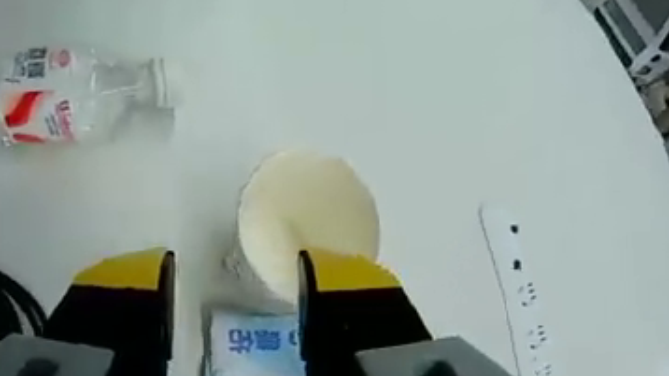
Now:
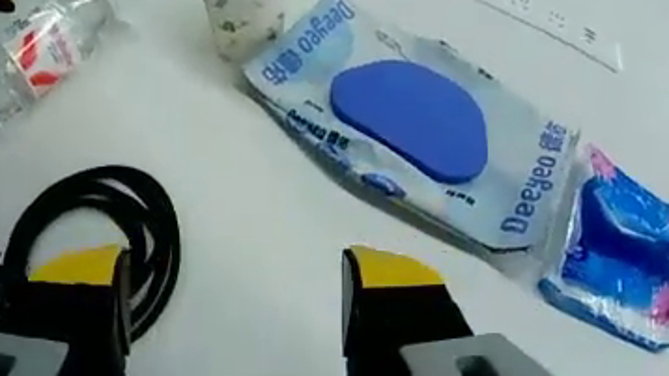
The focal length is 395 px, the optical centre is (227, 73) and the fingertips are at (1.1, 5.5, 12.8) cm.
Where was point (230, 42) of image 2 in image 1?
[233, 272]
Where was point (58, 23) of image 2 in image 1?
[71, 102]
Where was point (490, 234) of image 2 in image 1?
out of view
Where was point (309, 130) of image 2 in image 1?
out of view
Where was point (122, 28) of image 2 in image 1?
[163, 122]
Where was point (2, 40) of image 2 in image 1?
[5, 73]
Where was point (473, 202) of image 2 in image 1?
out of view
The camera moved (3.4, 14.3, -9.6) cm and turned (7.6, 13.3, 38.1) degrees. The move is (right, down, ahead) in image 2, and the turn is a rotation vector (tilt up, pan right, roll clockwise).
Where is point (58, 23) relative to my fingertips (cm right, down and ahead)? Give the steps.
In image 1: (71, 102)
Lens distortion: small
Corrected for the turn = (71, 102) rotated by (-7.6, -13.3, -38.1) degrees = (32, 297)
Shift in y = 297 − 23 = 274 px
Pixels from centre = 297 − 73 = 224 px
Depth = (focal length × move down − pixels from centre × move ahead) / shift = (395 × 14.3 − 224 × (-9.6)) / 274 = (5648.5 − (-2150.4)) / 274 = 7798.9 / 274 = 28.5 cm
Right of the camera ≈ -13.1 cm
Down from the camera ≈ -3.9 cm
From the fingertips = (right, down, depth) − fingertips = (-13.1, -3.9, 28.5) − (1.1, 5.5, 12.8) = (-14.2, -9.4, 15.7) cm
Between the fingers? no
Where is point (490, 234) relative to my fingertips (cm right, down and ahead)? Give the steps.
In image 1: out of view, so can't triangulate
Estimated depth ≈ 15.8 cm
Right of the camera ≈ 13.5 cm
Down from the camera ≈ 8.3 cm
From the fingertips = (right, down, depth) − fingertips = (13.5, 8.3, 15.8) − (1.1, 5.5, 12.8) = (12.4, 2.8, 3.0) cm
Between the fingers? no
